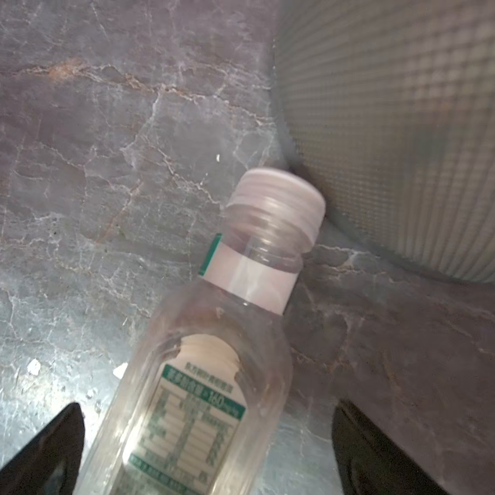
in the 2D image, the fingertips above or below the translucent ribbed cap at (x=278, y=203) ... Below.
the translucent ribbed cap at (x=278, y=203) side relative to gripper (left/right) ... Right.
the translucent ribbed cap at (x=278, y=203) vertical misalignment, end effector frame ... 0.051 meters up.
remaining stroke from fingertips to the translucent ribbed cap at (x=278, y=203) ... 0.052 meters.
